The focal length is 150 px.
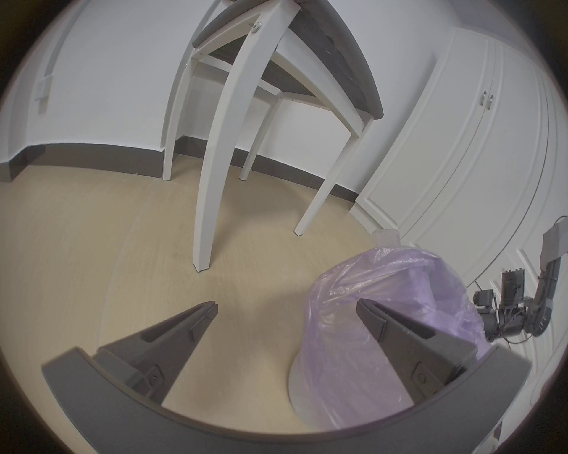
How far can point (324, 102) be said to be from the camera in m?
0.198

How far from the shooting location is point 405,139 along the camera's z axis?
0.662 metres

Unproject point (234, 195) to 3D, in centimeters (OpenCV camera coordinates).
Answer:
(-17.8, -12.1, 54.2)

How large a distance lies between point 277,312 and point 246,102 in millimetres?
334

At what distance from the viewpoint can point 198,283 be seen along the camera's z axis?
0.834 ft

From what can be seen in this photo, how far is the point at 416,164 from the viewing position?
24.34 inches

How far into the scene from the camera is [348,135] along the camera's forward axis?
841 mm

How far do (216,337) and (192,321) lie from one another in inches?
7.63

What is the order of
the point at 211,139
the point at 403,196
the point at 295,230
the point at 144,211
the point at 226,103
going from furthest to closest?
the point at 403,196, the point at 295,230, the point at 144,211, the point at 211,139, the point at 226,103

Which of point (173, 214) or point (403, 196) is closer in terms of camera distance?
point (173, 214)

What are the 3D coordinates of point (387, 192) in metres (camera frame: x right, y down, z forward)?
(0.604, -0.208, 0.772)

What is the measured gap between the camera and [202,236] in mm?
219

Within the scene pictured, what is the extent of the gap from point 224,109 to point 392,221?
908mm

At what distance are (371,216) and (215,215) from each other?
909 mm

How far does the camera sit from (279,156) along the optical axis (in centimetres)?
81.9

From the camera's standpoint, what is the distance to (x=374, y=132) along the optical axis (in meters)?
0.863

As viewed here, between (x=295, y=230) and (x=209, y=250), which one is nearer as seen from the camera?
(x=209, y=250)

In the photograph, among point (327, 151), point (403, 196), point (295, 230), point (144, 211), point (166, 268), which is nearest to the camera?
point (166, 268)

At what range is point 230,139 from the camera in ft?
0.487

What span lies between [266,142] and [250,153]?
0.640ft

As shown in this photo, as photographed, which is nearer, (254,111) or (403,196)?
(254,111)

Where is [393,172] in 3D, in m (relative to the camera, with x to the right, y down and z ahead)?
(0.638, -0.325, 0.739)

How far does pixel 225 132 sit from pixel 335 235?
0.601m
